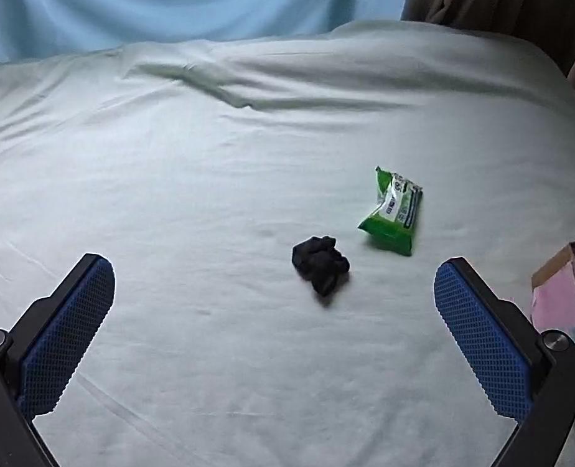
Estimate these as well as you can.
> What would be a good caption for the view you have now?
A small dark object and a green packet lie on a pale sheet in front of an open gripper.
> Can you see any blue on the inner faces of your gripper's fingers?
Yes, the inner faces of both fingers have blue textured pads.
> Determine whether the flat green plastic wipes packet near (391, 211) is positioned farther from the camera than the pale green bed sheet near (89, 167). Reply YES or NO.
NO
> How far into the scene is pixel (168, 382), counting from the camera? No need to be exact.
39 cm
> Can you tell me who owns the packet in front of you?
I can't tell that from the photo.
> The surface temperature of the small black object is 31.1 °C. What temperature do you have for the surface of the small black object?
The small black object's surface is at 31.1 °C.
